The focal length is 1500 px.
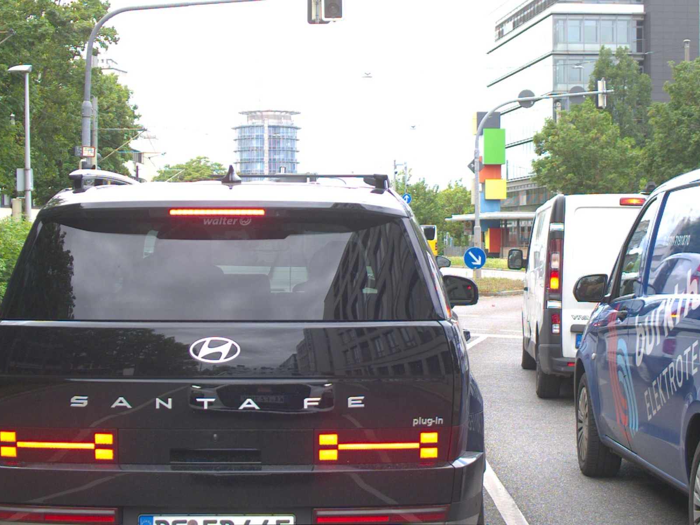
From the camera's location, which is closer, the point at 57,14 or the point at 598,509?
the point at 598,509

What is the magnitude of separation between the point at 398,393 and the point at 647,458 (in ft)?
11.0

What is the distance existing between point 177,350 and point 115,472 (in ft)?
1.57

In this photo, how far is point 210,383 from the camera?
15.7ft

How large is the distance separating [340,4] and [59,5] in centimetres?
2400

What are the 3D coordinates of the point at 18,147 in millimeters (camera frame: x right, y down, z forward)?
(-11196, -3851, 50579)

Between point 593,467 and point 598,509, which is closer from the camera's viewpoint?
point 598,509

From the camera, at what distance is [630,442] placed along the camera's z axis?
28.1 ft

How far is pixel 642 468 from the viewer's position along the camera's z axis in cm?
863

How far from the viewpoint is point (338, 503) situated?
4924mm

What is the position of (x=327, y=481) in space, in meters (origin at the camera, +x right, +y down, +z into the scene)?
(-0.08, 0.71, 4.91)

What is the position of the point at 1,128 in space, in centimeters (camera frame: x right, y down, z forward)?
(-1123, -429, 4821)

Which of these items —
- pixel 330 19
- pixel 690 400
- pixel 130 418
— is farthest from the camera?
pixel 330 19

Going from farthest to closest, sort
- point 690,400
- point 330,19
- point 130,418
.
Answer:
point 330,19 → point 690,400 → point 130,418

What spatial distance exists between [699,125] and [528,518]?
2340 inches

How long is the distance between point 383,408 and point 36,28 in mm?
43348

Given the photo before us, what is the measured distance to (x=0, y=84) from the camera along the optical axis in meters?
45.1

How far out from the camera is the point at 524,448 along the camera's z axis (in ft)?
35.6

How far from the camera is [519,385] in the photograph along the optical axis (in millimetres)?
15628

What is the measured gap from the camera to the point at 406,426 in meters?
4.98

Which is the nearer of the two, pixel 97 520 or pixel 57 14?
pixel 97 520

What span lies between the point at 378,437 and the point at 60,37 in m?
43.8

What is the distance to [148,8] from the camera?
28761 mm
